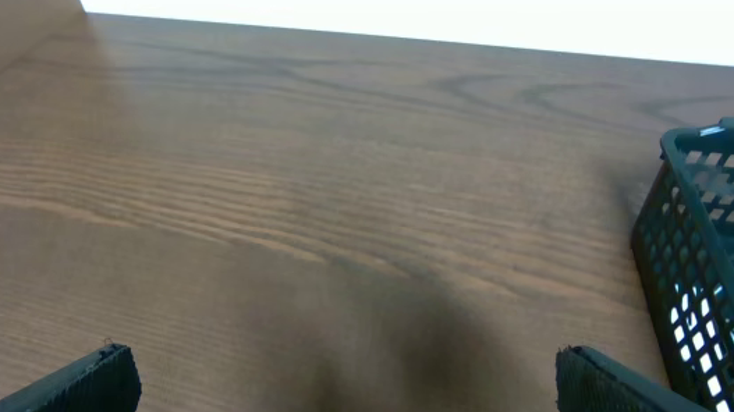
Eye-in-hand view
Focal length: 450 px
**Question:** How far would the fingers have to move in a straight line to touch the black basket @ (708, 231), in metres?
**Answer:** 0.243

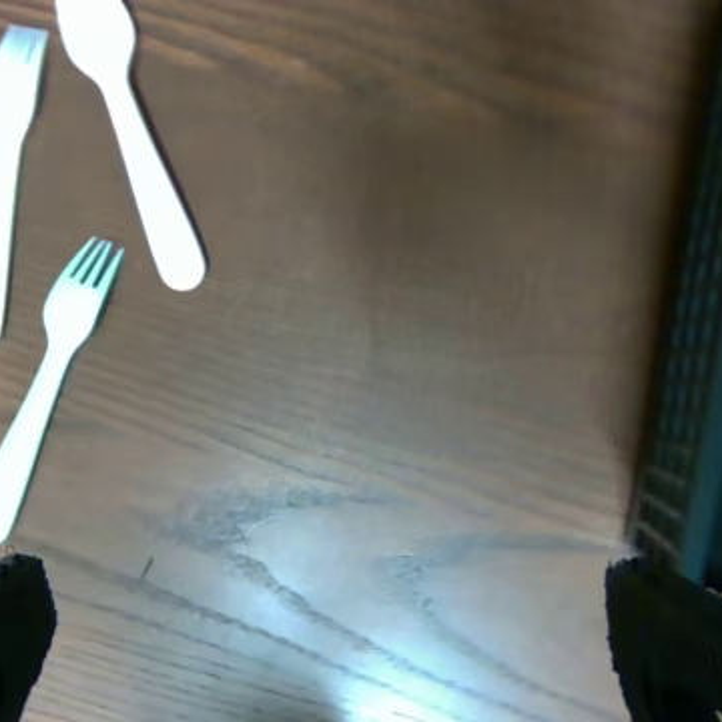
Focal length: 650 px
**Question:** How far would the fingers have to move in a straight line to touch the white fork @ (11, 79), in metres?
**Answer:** 0.318

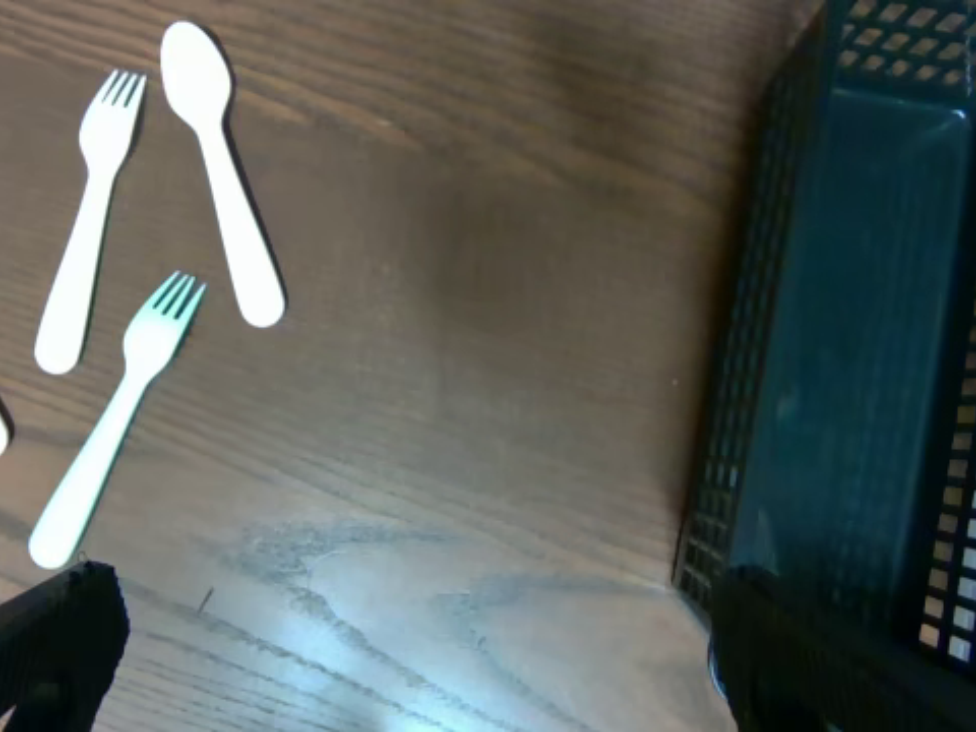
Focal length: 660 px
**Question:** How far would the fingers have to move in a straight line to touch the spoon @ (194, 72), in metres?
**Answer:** 0.324

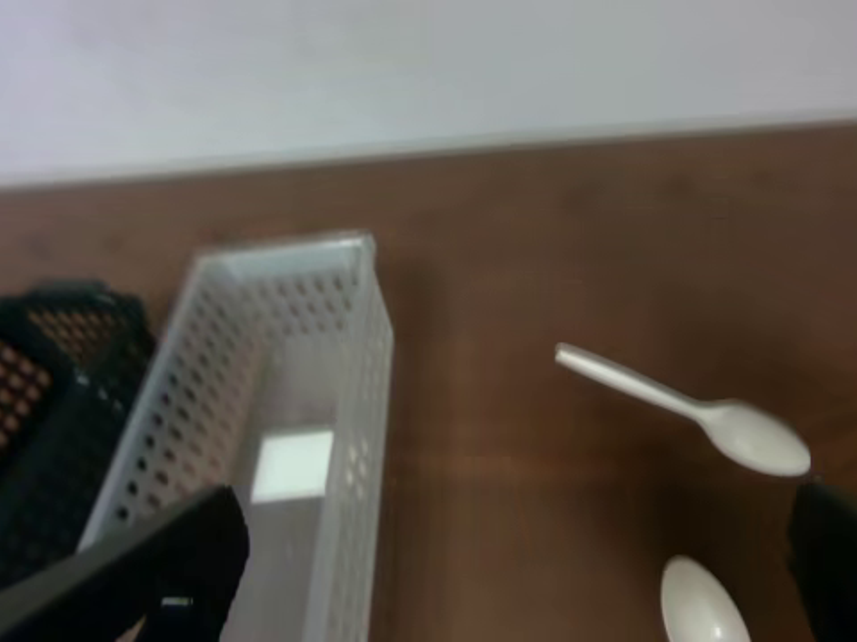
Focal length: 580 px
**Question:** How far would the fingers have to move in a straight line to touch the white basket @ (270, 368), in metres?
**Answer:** 0.374

